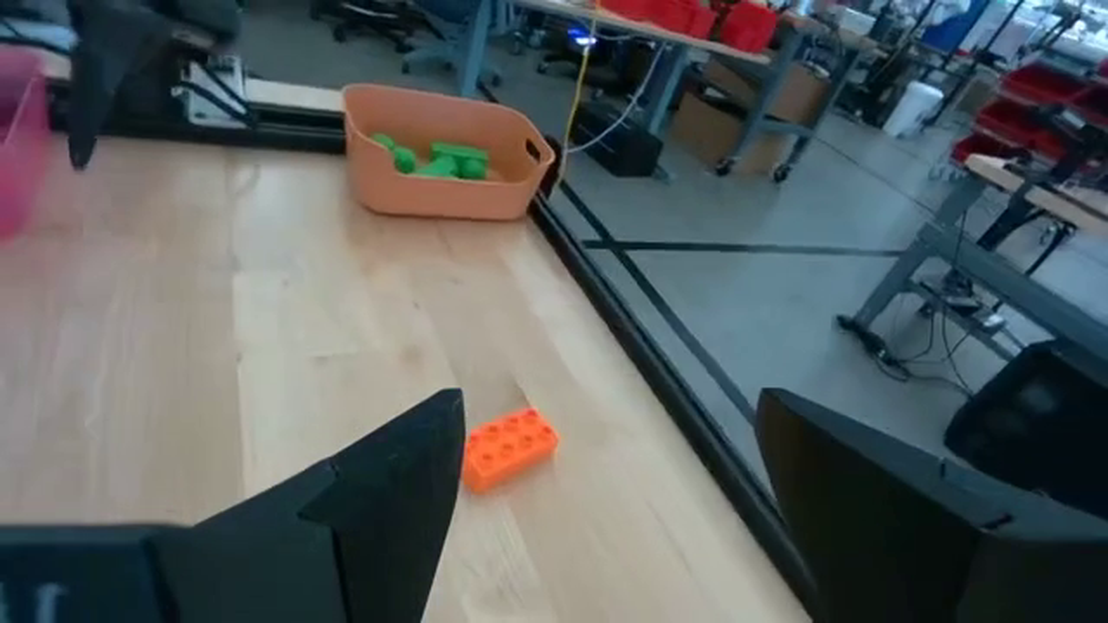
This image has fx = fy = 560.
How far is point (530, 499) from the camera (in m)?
0.346
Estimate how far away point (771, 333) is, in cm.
222.5
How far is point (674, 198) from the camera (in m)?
2.997
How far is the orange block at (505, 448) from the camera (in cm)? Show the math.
Actual size: about 3.4 cm
Endpoints: (492, 423), (518, 472)
Size in pixels = sqrt((518 - 492)^2 + (472 - 423)^2) = 55 px
Depth = focal length * actual size / size in pixels = 560 * 3.4 / 55 = 34.6 cm
